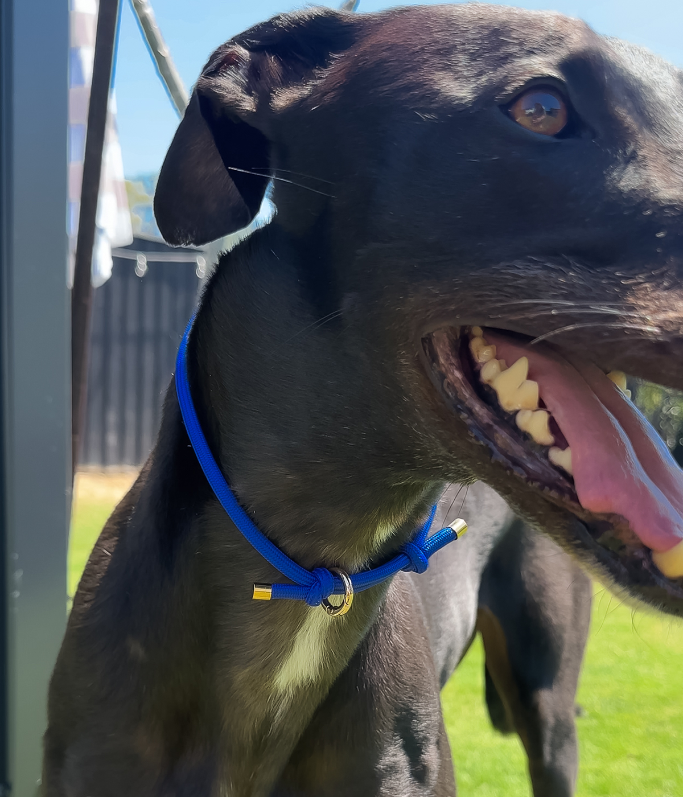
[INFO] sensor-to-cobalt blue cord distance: 56.5 cm.
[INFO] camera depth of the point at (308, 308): 55.6 cm.
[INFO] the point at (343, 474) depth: 56.5 cm.
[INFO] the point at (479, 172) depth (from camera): 50.8 cm.
